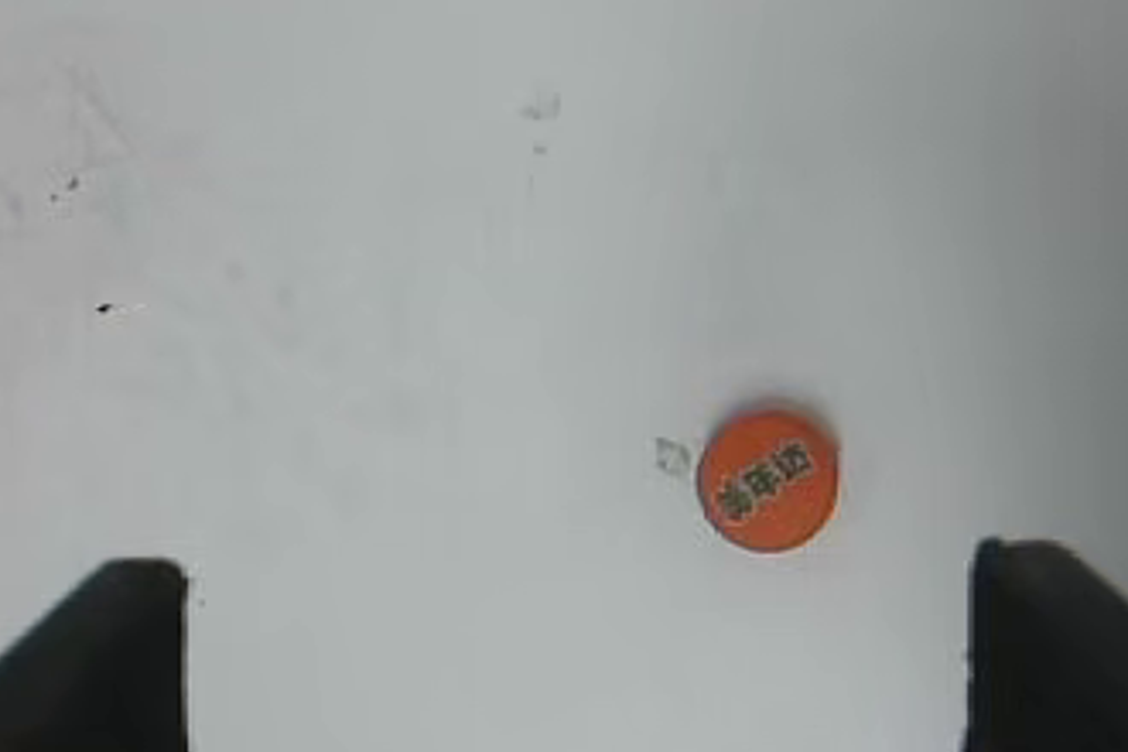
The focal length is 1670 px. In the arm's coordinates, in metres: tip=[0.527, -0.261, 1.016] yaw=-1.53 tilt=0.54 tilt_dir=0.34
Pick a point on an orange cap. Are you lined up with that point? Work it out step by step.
Orange cap: pixel (767, 480)
Spot straight below the gripper: (753, 553)
Offset right in the image ≈ 0.003 m
Offset up in the image ≈ 0.015 m
Image right, in the arm's axes = (cos(yaw), sin(yaw)) = (cos(-1.53), sin(-1.53)) = (0.041, -0.999)
Image up, in the arm's axes = (-sin(yaw), cos(yaw)) = (0.999, 0.041)
Move = offset right × image right + offset up × image up = 0.003 × (0.041, -0.999) + 0.015 × (0.999, 0.041) = (0.015, -0.002) m
Target = tip + move = (0.527, -0.261) + (0.015, -0.002) = (0.542, -0.263) m
Length of the move = √(0.015² + (-0.002)²) = 0.015 m
Lined up (within 0.02 m)? 0.015 < 0.02, so yes
